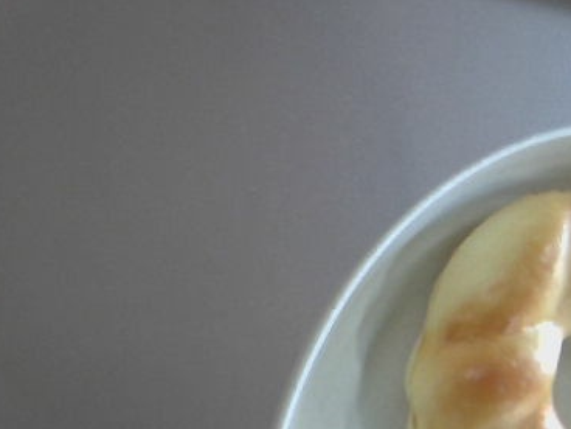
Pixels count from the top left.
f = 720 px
Operator: I need the actual distance from the surface at column 48, row 350 to the surface at column 227, row 94, not the on-screen one. No need to be exact. Say it as you would aloud.
Robot: One hundred twenty-six millimetres
Operator: How far is the surface at column 272, row 327 from me, looking through this camera? No need to be exact. Say it as you would aloud.
Robot: Three hundred twelve millimetres
Operator: Could you tell me how far apart the surface at column 272, row 327 and the surface at column 197, row 330 really are? No need to be exact. Say it as you would aloud.
Robot: Thirty-four millimetres
Operator: how far apart the surface at column 13, row 100 and the surface at column 61, row 268
No need to be exact. Say it as you would aloud.
Robot: Sixty-seven millimetres
Operator: What's the depth of the surface at column 227, row 94 in this frame? No need to be exact. Say it as you would aloud.
Robot: Three hundred two millimetres
Operator: For this image, determine the depth of the surface at column 48, row 350. No need to be exact. Say it as you would aloud.
Robot: Two hundred seventy-one millimetres
Operator: Check whether the surface at column 363, row 148 lies at a greater depth than the surface at column 13, row 100.
Robot: Yes
